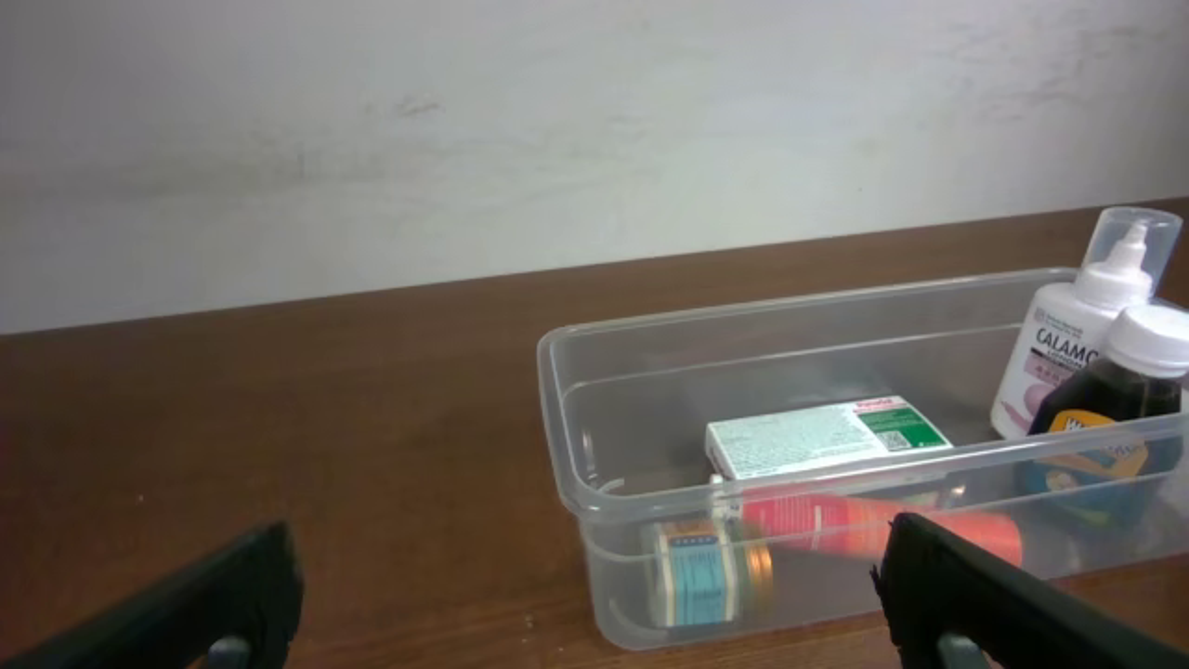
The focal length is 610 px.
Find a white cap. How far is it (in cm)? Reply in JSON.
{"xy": [1149, 327], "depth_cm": 25.4}
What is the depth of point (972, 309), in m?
0.346
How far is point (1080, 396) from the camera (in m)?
0.285
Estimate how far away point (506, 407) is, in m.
0.424
